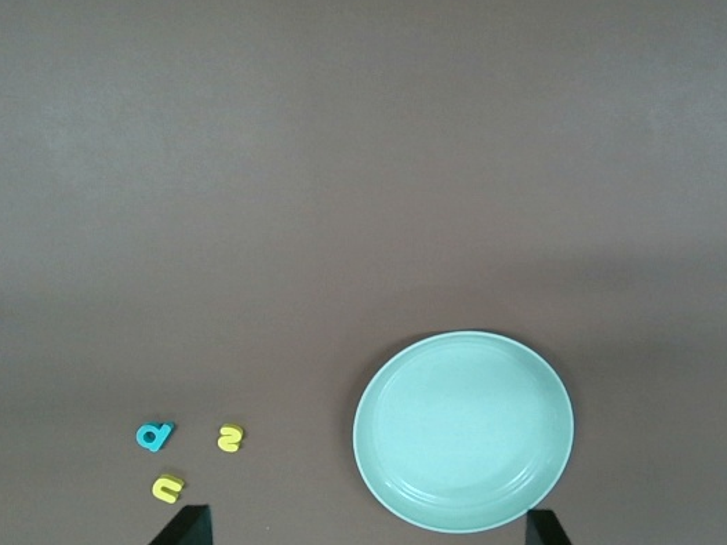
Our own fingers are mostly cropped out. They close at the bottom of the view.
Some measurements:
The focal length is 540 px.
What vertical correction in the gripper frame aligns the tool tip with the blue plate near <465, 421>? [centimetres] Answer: 6.7 cm down
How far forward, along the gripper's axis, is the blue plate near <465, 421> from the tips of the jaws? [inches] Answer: 12.8 in
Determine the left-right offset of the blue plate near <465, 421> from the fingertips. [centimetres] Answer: 6.6 cm to the right
